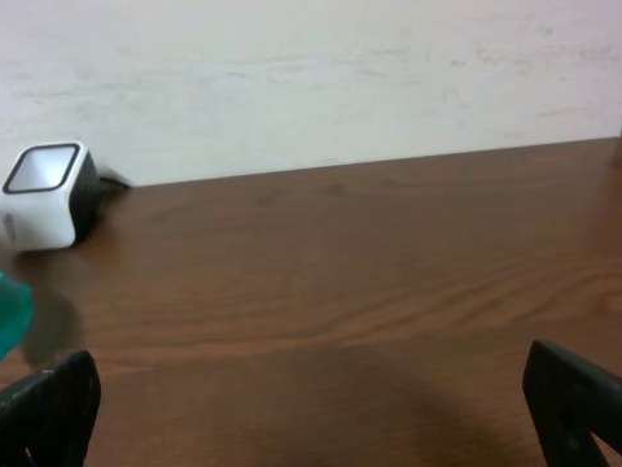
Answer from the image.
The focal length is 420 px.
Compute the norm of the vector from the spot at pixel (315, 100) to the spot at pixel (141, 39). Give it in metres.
~0.230 metres

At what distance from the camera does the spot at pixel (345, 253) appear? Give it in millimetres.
~423 millimetres

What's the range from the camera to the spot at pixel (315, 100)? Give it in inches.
~22.5 inches

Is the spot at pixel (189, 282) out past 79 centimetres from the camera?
no

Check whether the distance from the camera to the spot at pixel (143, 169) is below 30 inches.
yes

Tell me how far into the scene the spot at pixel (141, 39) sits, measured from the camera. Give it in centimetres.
~50.9 centimetres

